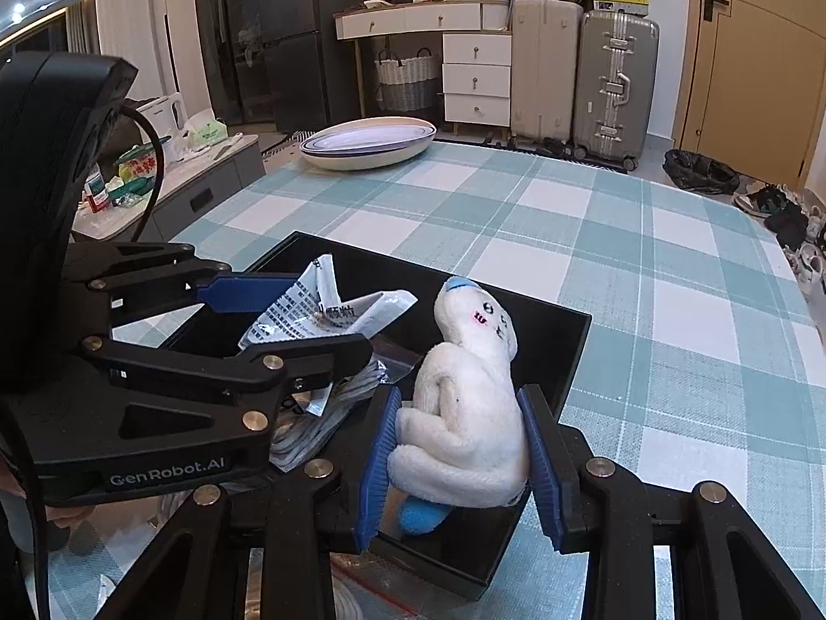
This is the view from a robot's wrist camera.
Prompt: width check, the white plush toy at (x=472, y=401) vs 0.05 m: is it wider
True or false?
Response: False

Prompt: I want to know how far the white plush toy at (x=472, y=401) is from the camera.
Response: Its depth is about 10.2 cm.

